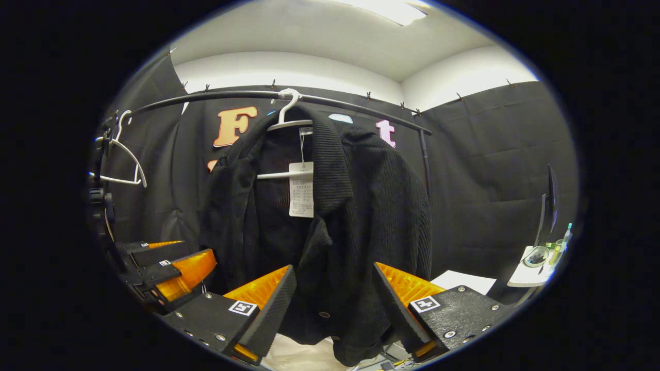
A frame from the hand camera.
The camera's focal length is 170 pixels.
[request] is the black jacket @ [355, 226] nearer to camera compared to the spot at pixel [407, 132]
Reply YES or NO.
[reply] YES
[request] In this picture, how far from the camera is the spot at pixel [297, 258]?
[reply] That's 10.3 inches.
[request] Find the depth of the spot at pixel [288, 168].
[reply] Looks like 10.6 inches.
